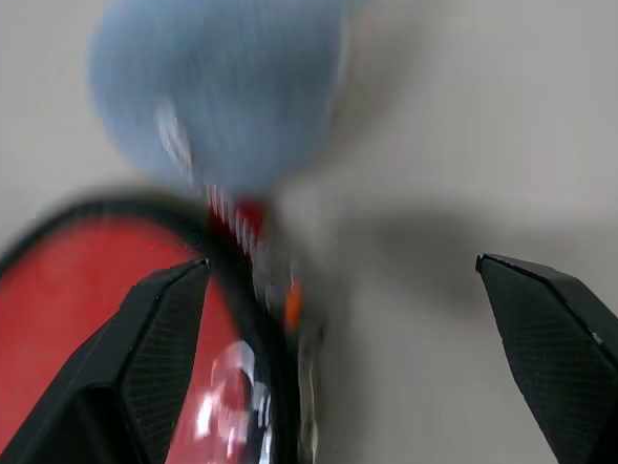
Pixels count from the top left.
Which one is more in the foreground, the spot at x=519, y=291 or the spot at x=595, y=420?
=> The nearer one is the spot at x=595, y=420.
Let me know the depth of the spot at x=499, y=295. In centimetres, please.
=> Approximately 9.7 centimetres.
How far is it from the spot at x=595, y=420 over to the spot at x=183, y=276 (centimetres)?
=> It's about 7.8 centimetres.
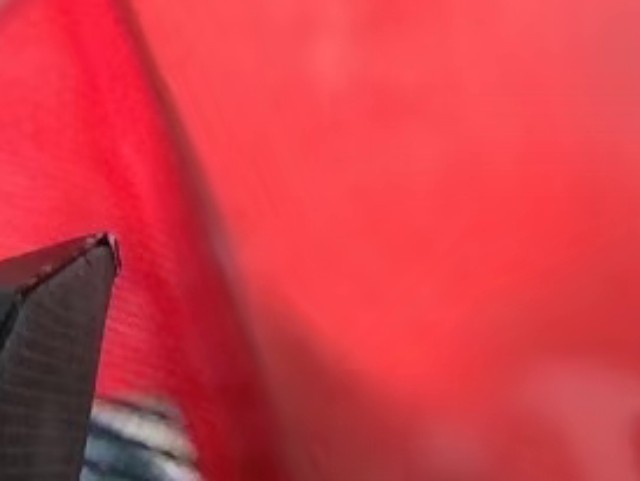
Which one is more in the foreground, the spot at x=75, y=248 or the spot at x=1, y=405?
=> The nearer one is the spot at x=1, y=405.
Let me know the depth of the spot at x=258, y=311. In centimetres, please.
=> Approximately 13.9 centimetres.
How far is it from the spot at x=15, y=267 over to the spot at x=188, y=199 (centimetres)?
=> It's about 6.0 centimetres.
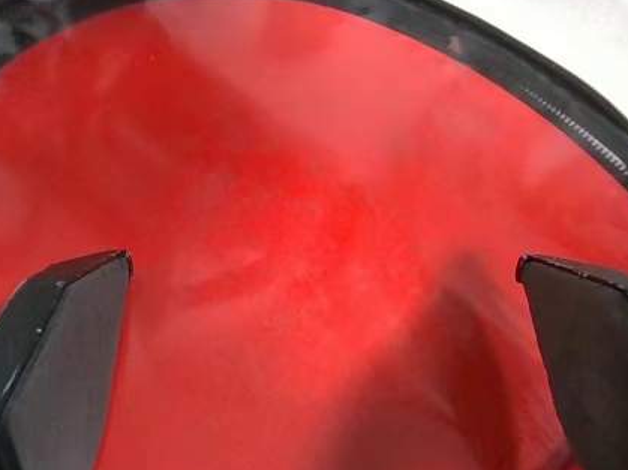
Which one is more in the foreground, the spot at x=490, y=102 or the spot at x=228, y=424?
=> The nearer one is the spot at x=228, y=424.
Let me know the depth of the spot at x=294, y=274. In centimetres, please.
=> Approximately 12.1 centimetres.
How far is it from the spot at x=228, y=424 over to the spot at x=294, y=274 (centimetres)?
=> It's about 3.4 centimetres.
